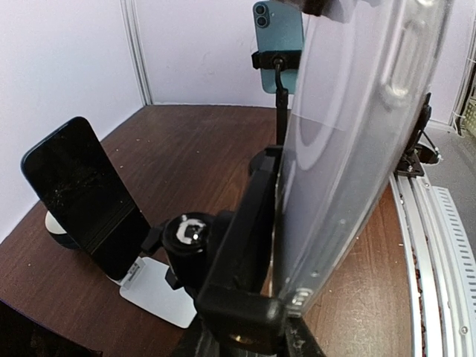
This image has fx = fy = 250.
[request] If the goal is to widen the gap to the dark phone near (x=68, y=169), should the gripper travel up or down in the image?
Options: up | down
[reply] down
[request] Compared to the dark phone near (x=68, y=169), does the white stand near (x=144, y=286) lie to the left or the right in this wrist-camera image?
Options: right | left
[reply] right
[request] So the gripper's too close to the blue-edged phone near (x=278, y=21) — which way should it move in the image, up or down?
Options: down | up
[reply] down
